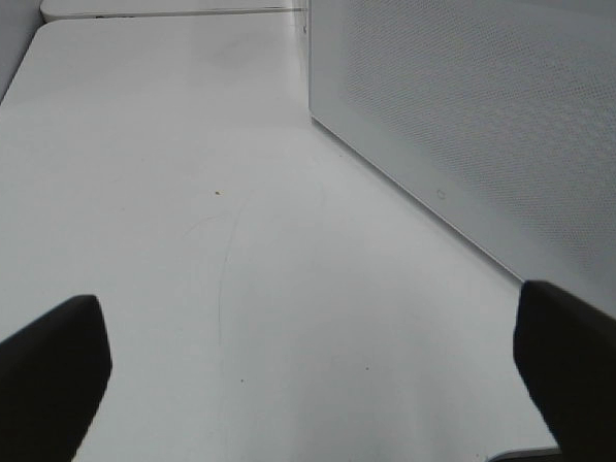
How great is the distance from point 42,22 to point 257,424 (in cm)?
62.3

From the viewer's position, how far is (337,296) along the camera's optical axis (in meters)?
0.41

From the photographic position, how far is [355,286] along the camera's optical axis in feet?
1.36

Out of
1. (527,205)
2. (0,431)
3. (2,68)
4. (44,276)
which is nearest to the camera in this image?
(0,431)

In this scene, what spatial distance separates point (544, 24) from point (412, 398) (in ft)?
0.82

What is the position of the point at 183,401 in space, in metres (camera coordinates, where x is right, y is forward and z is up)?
(-0.086, 0.361, -0.118)

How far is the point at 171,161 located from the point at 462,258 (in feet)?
0.96

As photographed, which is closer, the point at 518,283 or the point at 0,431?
the point at 0,431

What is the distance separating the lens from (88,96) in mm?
573

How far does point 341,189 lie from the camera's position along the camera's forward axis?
47.9cm

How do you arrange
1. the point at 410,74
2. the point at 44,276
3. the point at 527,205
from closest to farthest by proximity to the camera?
the point at 527,205 → the point at 410,74 → the point at 44,276

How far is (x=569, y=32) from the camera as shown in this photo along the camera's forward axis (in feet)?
0.90

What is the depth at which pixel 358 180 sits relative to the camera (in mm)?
485

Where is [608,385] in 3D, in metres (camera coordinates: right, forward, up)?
(0.052, 0.090, -0.027)

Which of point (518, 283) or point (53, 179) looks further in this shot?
point (53, 179)

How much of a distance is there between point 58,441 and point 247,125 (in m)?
0.46

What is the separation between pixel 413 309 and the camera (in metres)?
0.40

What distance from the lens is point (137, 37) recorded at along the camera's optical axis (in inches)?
25.40

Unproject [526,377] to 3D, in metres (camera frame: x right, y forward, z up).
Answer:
(0.050, 0.119, -0.034)

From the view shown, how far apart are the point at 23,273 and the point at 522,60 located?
40.9cm

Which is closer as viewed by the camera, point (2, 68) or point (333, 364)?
point (333, 364)

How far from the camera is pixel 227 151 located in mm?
515
